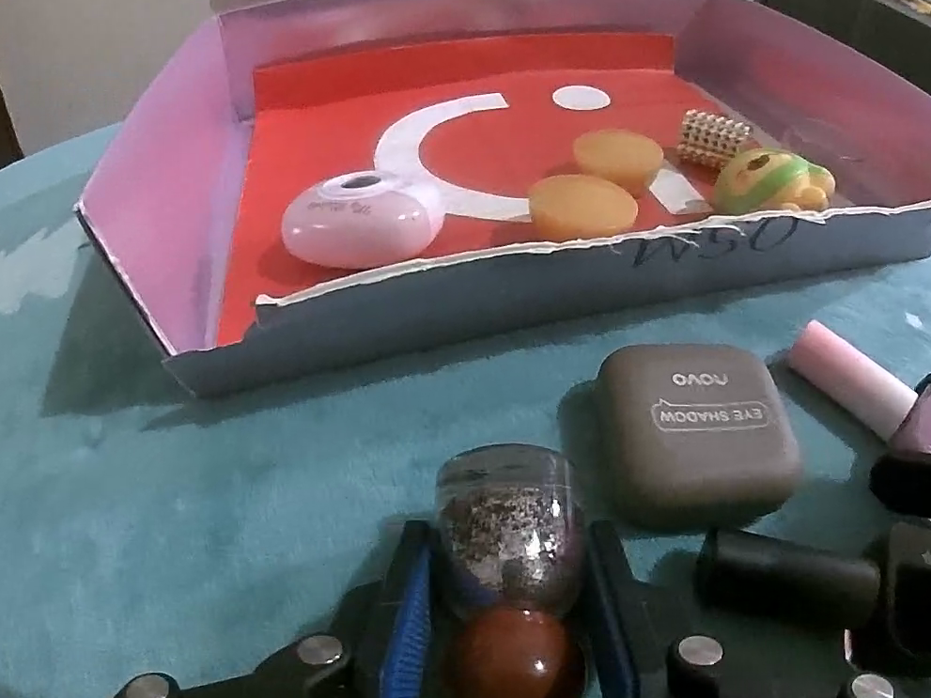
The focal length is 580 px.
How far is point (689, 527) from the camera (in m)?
0.13
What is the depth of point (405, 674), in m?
0.08
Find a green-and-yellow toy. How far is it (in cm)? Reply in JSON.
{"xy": [764, 180], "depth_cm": 18.1}
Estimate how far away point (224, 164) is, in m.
0.23
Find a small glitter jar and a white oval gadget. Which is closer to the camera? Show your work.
Small glitter jar: at (508, 511), depth: about 10.5 cm
White oval gadget: at (367, 218), depth: about 16.5 cm
Comparison: 10.5 < 16.5
Answer: small glitter jar
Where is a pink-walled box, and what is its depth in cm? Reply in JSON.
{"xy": [159, 206], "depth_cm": 14.6}
